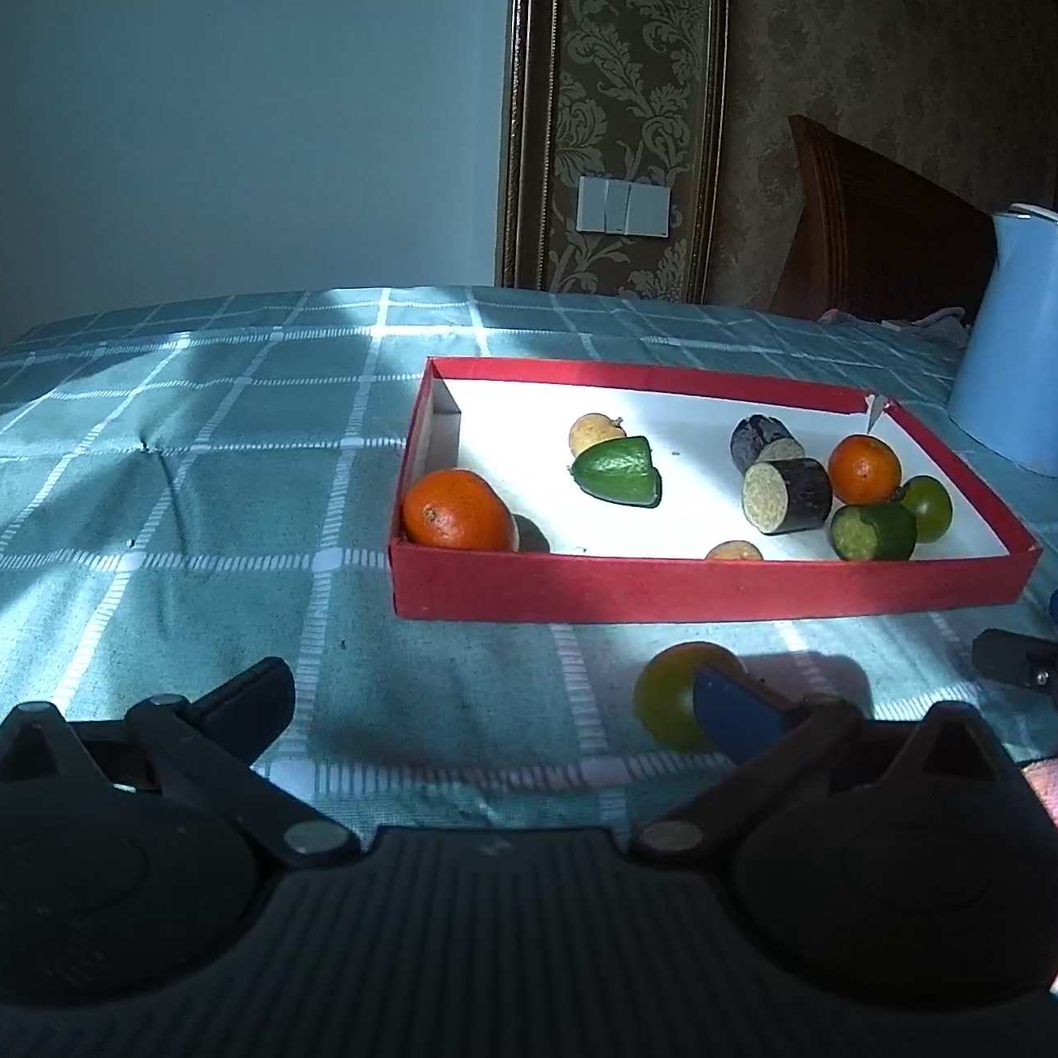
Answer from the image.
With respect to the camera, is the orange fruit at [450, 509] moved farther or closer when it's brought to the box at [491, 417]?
Farther.
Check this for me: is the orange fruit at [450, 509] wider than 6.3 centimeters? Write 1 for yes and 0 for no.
0
